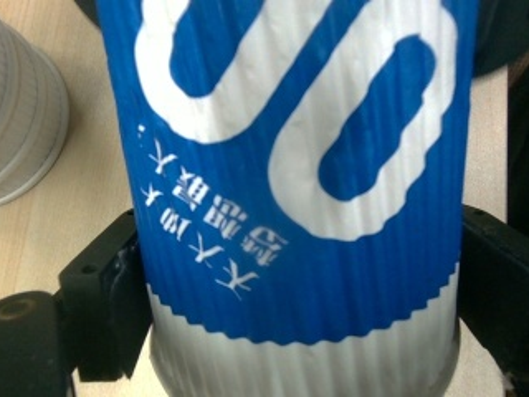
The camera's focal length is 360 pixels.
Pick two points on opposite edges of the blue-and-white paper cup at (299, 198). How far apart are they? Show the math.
Real span ≈ 4.9 cm
Edge pixels: (134, 198), (460, 198)
Span in pixels = 460 - 134 = 326 px
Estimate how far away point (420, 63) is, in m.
0.041
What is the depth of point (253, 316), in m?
0.049
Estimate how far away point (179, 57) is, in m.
0.040
